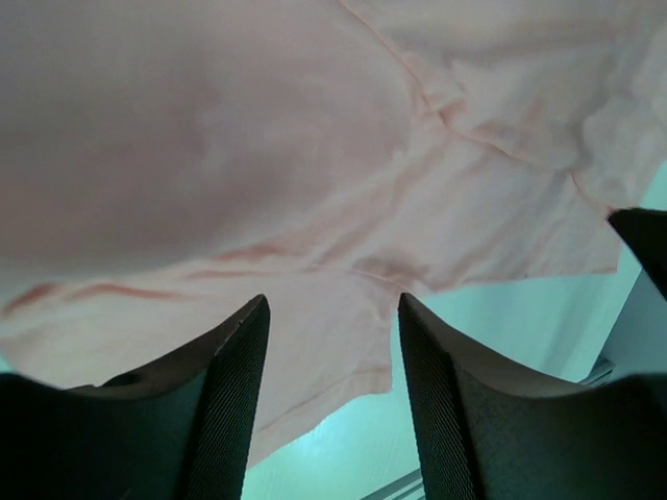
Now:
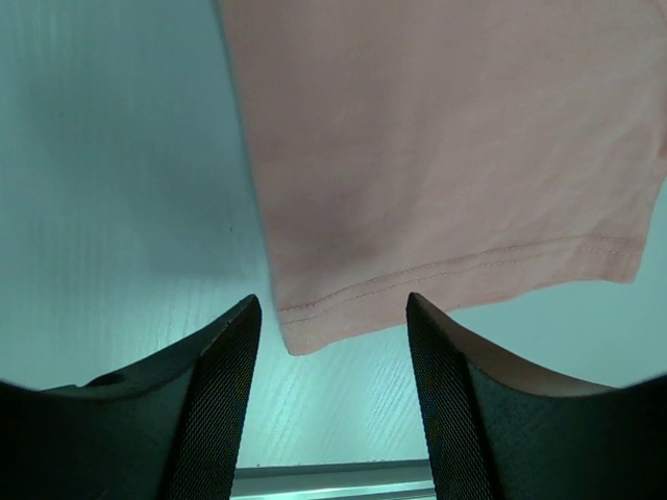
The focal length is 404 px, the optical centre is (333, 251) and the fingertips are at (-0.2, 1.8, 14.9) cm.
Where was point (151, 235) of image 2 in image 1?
out of view
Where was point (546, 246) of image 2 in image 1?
[326, 391]
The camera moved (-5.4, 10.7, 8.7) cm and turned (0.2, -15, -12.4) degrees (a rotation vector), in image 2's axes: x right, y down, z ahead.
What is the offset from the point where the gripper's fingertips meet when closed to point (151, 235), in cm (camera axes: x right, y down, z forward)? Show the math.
In image 1: out of view, so can't triangulate
Depth: about 13.7 cm
Right of the camera = (x - centre x) * depth / focal length = (151 - 333) * 13.7 / 404 = -6.2 cm
Down from the camera = (y - centre y) * depth / focal length = (235 - 251) * 13.7 / 404 = -0.5 cm
Offset = (right, down, depth) - fingertips = (-6.2, -0.5, 13.7) - (-0.2, 1.8, 14.9) = (-6.0, -2.3, -1.2) cm
Between the fingers? no
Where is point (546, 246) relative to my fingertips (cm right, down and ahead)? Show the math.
In image 1: (326, 391)
Lens distortion: small
With the camera's turn undone = (326, 391) rotated by (-0.2, 15, 12.4) degrees = (402, 402)
Disparity in y = 402 - 246 = 156 px
Pixels from centre = 402 - 251 = 151 px
Depth = (focal length * move down - pixels from centre * move ahead) / disparity = (404 * 10.7 - 151 * 8.7) / 156 = (4322.8 - 1313.7) / 156 = 3009.1 / 156 = 19.3 cm
Right of the camera = (x - centre x) * depth / focal length = (546 - 333) * 19.3 / 404 = 10.2 cm
Down from the camera = (y - centre y) * depth / focal length = (246 - 251) * 19.3 / 404 = -0.2 cm
Offset = (right, down, depth) - fingertips = (10.2, -0.2, 19.3) - (-0.2, 1.8, 14.9) = (10.4, -2.0, 4.4) cm
Between the fingers? no
